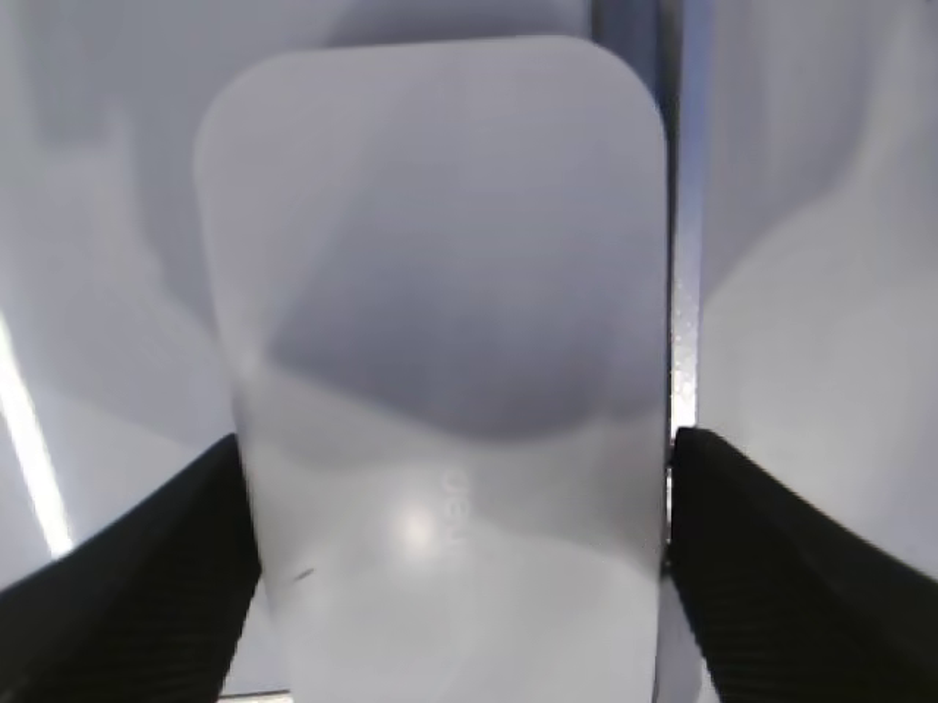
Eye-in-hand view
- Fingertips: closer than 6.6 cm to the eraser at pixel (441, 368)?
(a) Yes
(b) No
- a
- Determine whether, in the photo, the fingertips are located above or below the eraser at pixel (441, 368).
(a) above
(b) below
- b
